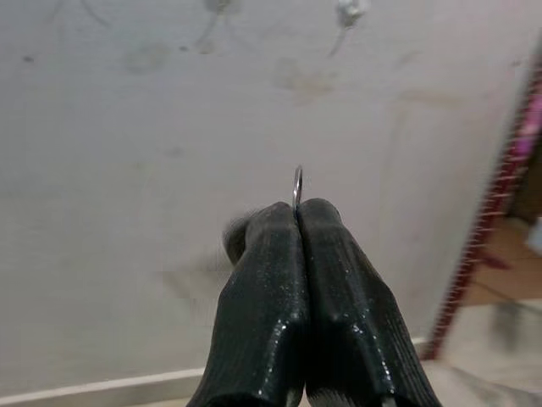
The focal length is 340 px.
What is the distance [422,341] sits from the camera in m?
0.965

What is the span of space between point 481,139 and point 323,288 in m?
0.866

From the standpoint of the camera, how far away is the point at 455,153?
0.766 meters

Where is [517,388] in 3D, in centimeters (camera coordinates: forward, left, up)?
(97.6, -70.3, -53.5)

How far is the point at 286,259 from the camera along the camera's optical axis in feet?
0.217

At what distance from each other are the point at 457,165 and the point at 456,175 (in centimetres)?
2.4

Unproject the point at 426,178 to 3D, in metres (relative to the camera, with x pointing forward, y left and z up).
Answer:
(0.767, -0.350, 0.051)

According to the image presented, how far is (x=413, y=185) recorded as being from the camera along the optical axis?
765mm

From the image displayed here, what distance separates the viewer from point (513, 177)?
80.6 cm

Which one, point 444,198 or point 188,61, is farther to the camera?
point 444,198

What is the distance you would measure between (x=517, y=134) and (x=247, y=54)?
0.657 metres

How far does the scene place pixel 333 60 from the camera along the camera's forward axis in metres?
0.583

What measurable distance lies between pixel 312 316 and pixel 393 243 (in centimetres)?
80.0

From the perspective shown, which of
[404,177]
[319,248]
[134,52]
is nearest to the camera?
[319,248]

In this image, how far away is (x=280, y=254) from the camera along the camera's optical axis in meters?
0.067

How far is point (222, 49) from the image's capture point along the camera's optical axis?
546mm

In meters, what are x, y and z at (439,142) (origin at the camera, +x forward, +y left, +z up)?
(0.749, -0.371, 0.130)

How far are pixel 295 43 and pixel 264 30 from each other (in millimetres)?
55

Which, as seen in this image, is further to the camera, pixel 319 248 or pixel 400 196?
pixel 400 196

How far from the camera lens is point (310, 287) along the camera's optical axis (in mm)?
65

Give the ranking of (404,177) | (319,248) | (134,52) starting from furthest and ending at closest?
(404,177) > (134,52) > (319,248)

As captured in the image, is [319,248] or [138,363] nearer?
[319,248]
